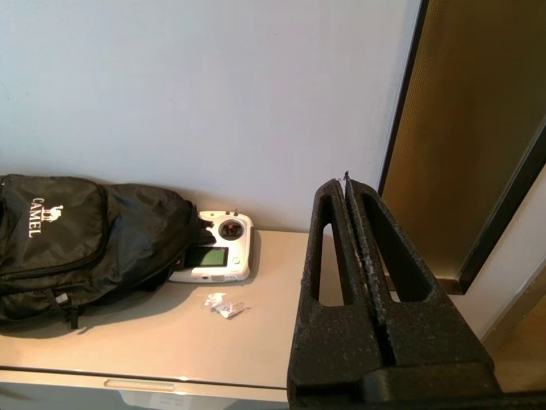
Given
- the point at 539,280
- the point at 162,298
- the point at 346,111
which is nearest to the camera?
the point at 346,111

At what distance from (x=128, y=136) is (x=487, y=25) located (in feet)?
2.171

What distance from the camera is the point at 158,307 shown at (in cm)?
75.4

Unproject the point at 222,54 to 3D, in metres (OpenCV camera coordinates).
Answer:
(-0.081, -0.243, 0.602)

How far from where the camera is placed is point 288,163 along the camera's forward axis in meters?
0.754

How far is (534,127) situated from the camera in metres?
0.656

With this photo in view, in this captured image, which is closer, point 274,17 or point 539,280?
point 274,17

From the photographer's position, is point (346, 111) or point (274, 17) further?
point (346, 111)

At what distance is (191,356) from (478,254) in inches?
29.85

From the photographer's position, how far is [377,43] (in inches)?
21.86

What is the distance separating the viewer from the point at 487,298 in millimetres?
1103

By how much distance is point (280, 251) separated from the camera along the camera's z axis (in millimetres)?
843

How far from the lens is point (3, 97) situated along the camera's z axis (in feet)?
2.339

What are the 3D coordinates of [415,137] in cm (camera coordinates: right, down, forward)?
(27.7, -13.0, 69.5)

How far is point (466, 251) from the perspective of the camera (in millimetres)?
975

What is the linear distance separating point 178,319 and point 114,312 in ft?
0.430

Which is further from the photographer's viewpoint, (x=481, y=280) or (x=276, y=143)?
(x=481, y=280)

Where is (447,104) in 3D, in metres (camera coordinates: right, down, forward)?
(0.310, -0.178, 0.633)

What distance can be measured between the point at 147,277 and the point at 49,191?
0.295m

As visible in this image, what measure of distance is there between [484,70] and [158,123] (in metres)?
0.586

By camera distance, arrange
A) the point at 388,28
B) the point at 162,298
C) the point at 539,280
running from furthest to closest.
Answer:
the point at 539,280
the point at 162,298
the point at 388,28

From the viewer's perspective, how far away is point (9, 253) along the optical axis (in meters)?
0.726

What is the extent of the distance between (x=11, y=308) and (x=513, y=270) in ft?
3.856
